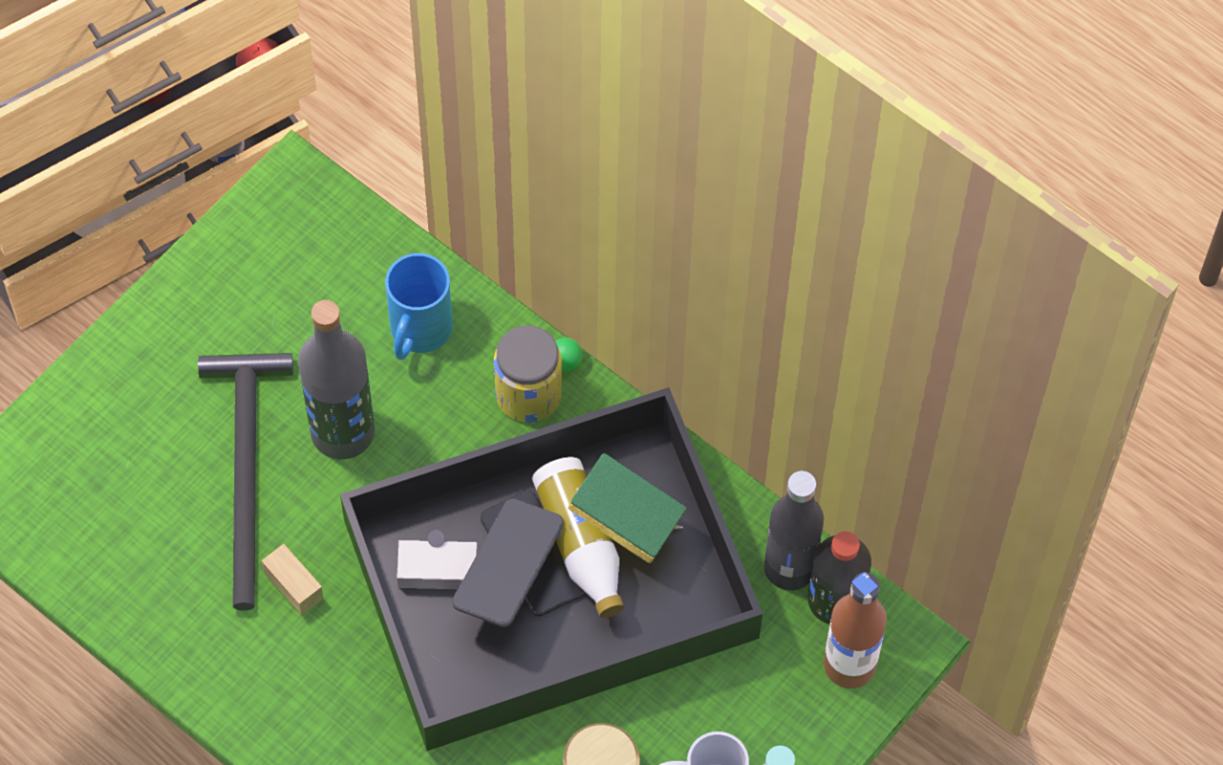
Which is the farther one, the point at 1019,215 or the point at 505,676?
the point at 505,676

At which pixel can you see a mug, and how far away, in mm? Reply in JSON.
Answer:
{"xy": [418, 304], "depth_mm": 4011}

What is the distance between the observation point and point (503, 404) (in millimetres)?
3930

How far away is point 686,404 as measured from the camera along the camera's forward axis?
4.553 m

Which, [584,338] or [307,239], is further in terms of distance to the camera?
[584,338]

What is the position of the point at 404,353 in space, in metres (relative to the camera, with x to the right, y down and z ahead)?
(-0.243, -0.034, 3.944)

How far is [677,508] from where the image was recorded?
150.88 inches

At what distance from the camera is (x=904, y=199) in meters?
3.681

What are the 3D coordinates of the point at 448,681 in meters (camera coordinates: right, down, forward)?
(-0.184, 0.338, 3.801)

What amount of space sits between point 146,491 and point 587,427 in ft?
1.699

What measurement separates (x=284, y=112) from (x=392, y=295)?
949mm

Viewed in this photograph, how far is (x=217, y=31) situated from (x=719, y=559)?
1.116 meters

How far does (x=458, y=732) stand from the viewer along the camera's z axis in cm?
374.9

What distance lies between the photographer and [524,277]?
461.9 cm

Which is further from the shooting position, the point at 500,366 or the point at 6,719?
the point at 6,719

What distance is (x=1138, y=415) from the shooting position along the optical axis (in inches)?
190.23

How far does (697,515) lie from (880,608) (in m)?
0.308

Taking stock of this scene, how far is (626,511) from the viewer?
3.816 meters
